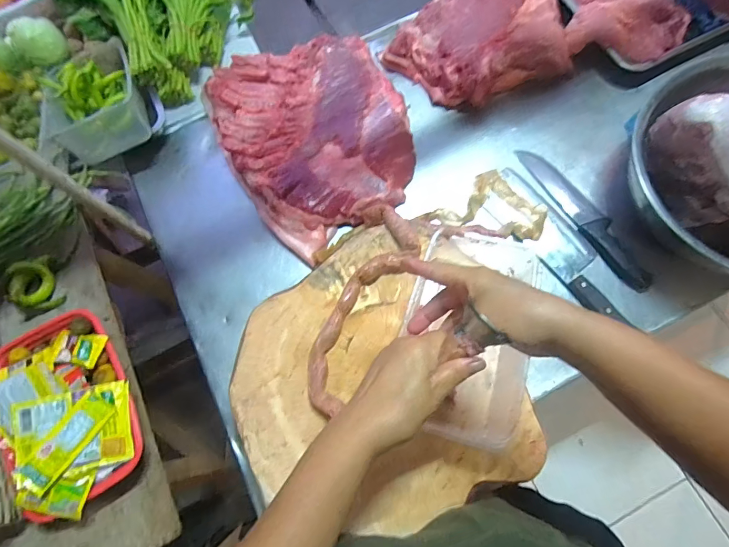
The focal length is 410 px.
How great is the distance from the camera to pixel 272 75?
755 mm

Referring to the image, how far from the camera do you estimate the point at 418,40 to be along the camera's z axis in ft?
2.53

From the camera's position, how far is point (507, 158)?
756mm

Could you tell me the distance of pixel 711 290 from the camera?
661 mm

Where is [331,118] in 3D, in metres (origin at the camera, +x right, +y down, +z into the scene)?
(-0.059, -0.280, 0.733)

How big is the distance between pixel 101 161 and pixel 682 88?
93.7cm

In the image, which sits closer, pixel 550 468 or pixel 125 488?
pixel 125 488

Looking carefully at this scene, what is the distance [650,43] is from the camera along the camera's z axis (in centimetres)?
75.0

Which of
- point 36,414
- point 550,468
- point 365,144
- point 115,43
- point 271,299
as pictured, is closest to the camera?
point 36,414

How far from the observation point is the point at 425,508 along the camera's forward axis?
1.635 feet

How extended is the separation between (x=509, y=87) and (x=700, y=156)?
344 mm

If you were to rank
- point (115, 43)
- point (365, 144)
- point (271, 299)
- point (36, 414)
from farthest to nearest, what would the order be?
point (115, 43) → point (365, 144) → point (271, 299) → point (36, 414)

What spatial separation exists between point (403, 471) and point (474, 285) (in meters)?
0.30

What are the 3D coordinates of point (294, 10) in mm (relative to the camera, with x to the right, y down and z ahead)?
(-320, -1199, 1847)

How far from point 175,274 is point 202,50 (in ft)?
1.48

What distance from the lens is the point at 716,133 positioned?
0.52 meters

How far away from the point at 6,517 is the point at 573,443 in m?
1.28

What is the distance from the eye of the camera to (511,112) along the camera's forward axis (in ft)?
2.53

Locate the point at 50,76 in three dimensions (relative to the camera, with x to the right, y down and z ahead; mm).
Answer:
(-584, -367, 755)

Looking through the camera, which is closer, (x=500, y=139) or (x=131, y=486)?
(x=131, y=486)

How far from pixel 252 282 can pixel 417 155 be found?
0.40 metres

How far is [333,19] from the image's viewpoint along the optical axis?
6.174 feet
